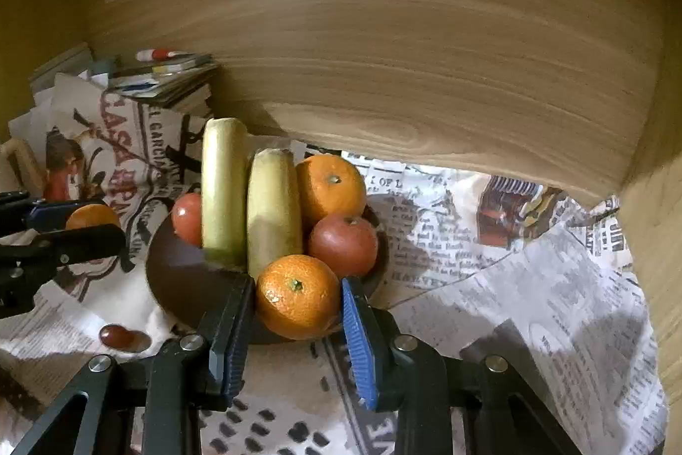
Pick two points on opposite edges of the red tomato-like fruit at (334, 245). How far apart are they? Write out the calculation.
Physical size ~ 4.6 cm
Edges: (309, 242), (377, 251)
Size in pixels = sqrt((377 - 309)**2 + (251 - 242)**2) = 69 px
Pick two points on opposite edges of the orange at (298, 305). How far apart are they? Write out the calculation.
Physical size ~ 3.3 cm
Edges: (298, 254), (298, 339)
Size in pixels = 339 - 254 = 85 px
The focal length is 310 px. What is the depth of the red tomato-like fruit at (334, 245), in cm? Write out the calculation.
Depth = focal length * physical size / size in pixels = 310 * 4.6 / 69 = 20.7 cm
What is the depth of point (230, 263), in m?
0.212
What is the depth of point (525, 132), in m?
0.235
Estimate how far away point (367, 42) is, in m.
0.257
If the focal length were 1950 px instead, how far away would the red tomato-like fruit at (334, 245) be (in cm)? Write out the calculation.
Depth = focal length * physical size / size in pixels = 1950 * 4.6 / 69 = 130.0 cm
